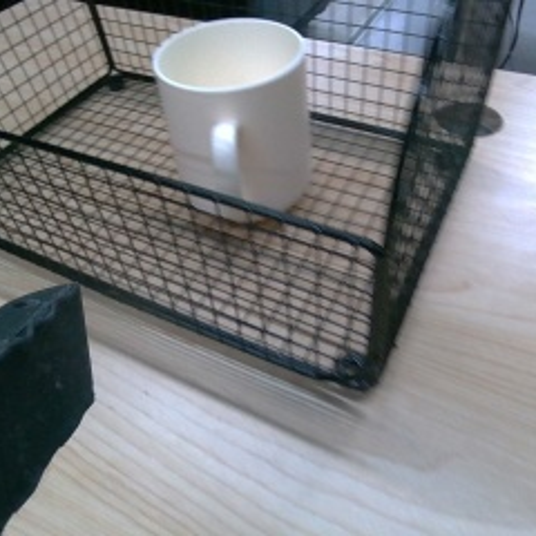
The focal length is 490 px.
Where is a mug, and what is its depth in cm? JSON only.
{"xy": [237, 106], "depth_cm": 23.4}
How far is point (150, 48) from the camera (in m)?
0.484
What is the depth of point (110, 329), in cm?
26.4
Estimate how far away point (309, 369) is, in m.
0.231
